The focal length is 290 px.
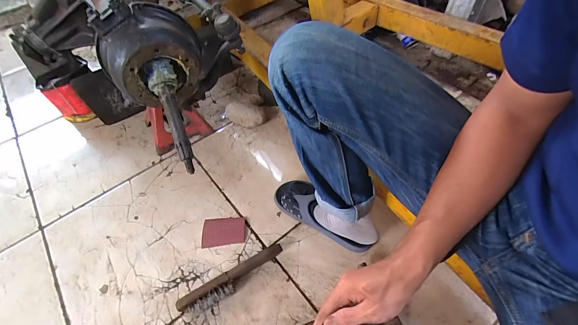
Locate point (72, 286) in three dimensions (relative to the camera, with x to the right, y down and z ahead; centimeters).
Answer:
(-46.9, 26.9, 61.9)

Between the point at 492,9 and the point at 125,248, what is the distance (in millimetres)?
1372

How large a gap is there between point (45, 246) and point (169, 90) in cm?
49.5

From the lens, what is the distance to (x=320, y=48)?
1.100 feet

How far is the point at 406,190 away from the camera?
0.398 meters

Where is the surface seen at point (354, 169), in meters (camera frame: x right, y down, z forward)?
(0.107, 0.012, 0.471)

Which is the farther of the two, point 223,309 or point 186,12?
point 186,12

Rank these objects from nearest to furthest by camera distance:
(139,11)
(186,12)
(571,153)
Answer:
(571,153)
(139,11)
(186,12)

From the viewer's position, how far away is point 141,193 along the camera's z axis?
0.756m

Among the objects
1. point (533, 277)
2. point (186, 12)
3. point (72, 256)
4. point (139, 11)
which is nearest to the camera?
point (533, 277)

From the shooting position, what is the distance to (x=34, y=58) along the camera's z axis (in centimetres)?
76.2

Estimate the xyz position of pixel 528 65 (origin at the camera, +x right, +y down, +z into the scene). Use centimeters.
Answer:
(22.1, -8.9, 26.5)

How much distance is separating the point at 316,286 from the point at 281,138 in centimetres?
42.1

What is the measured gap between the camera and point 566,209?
0.273 meters

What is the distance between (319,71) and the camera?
13.42 inches

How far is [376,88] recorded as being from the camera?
0.347m

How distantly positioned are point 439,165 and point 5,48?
159.8cm

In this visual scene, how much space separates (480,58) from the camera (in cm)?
84.4

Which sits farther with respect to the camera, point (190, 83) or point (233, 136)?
point (233, 136)

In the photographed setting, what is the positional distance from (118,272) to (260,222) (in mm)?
331

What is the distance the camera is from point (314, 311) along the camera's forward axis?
1.904ft

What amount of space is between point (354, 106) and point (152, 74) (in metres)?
0.394

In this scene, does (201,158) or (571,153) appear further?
(201,158)
